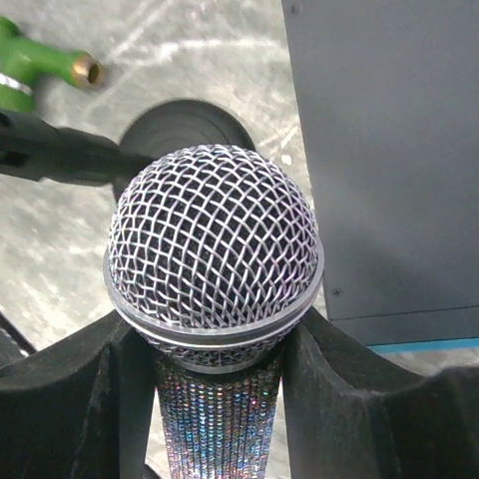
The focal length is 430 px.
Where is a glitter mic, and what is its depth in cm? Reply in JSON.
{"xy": [213, 268], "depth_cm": 8.9}
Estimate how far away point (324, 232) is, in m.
0.23
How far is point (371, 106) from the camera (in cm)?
22.5
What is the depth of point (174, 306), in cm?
9.0
